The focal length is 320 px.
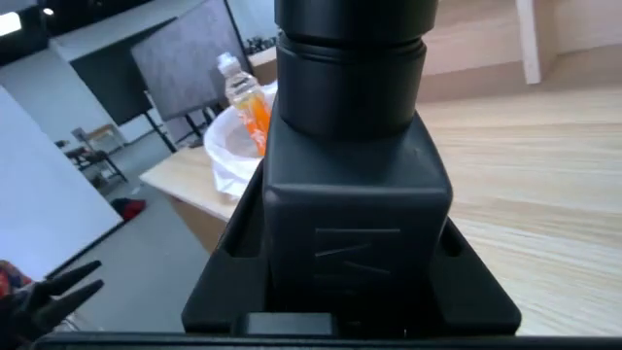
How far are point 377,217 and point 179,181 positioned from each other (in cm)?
91.8

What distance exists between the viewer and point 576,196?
10.96 inches

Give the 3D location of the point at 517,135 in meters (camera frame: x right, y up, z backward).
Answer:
(0.253, 0.051, -0.384)

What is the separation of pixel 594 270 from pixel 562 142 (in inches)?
6.70

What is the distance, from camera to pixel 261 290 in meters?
0.07

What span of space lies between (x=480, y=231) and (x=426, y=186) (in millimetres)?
276

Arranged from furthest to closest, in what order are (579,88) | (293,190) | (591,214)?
(579,88)
(591,214)
(293,190)

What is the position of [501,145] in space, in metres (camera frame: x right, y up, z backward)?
(0.233, 0.039, -0.382)

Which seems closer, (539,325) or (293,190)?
(293,190)

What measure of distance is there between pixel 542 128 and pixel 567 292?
0.23 metres

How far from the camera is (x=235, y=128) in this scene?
68.4 centimetres

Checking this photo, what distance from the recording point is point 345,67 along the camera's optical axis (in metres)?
0.06

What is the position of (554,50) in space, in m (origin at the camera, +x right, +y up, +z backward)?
(0.378, 0.197, -0.485)

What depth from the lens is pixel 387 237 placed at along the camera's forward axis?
6.5 cm

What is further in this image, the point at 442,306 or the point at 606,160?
the point at 606,160

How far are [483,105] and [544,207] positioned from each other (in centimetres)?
24.3

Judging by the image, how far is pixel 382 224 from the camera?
0.06m

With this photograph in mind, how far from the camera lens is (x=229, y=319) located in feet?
0.21

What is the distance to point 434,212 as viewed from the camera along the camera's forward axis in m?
0.06

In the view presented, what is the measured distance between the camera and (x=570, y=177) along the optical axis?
29.8 cm

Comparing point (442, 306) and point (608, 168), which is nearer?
point (442, 306)

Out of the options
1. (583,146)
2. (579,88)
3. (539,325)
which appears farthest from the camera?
(579,88)

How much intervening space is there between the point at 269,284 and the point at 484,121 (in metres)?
0.46
